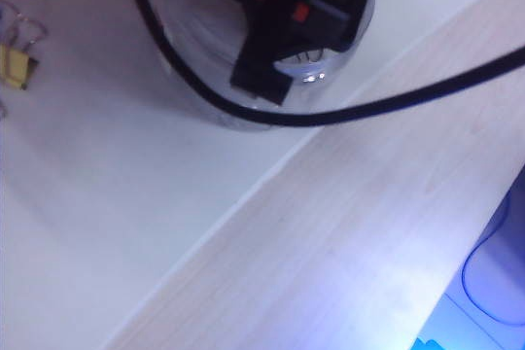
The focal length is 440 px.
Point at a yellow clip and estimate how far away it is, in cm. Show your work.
Pixel: (16, 66)
Opposite edges: (5, 82), (20, 50)
Size in the image = sqrt((20 - 5)**2 + (82 - 50)**2) = 35 px
Real size ~ 1.6 cm
Depth = focal length * real size / size in the image = 440 * 1.6 / 35 = 20.1 cm
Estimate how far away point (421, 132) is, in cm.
36.5
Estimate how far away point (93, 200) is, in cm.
21.0
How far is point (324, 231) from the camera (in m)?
0.312
